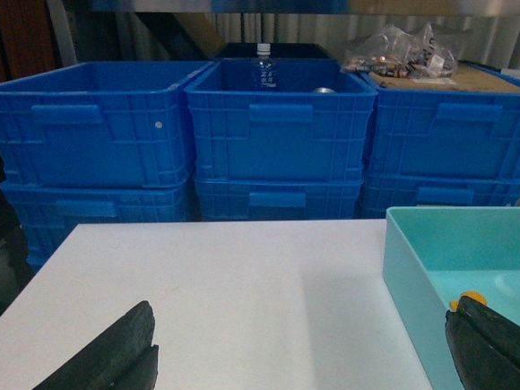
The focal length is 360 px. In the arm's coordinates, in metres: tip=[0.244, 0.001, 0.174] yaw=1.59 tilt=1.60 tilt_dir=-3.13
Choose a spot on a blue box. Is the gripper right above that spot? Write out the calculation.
Blue box: at (409, 270)
Spot straight below the gripper: below the image
Offset right in the image ≈ 0.139 m
Offset up in the image ≈ 0.241 m
Image right, in the arm's axes = (cos(yaw), sin(yaw)) = (cos(1.59), sin(1.59)) = (-0.019, 1.000)
Image up, in the arm's axes = (-sin(yaw), cos(yaw)) = (-1.000, -0.019)
Move = offset right × image right + offset up × image up = 0.139 × (-0.019, 1.000) + 0.241 × (-1.000, -0.019) = (-0.244, 0.134) m
Goal = tip + move = (0.244, 0.001) + (-0.244, 0.134) = (0.000, 0.135) m
Distance to move = √((-0.244)² + 0.134²) = 0.278 m
Lined up (within 0.02 m)? 0.278 ≥ 0.02, so no
